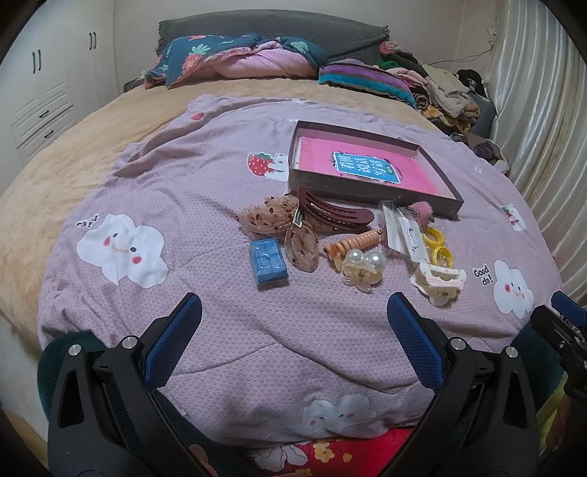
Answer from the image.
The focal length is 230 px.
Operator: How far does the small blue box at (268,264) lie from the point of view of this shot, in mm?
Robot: approx. 213mm
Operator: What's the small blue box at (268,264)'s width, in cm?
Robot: approx. 3.1cm
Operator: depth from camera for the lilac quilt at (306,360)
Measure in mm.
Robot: approx. 174mm
